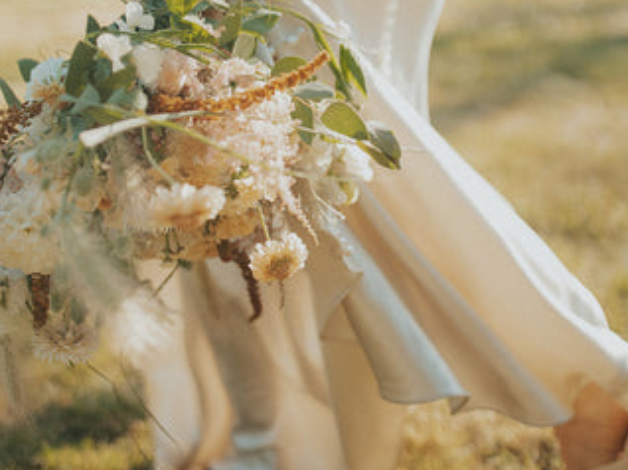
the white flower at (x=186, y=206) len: 6 cm
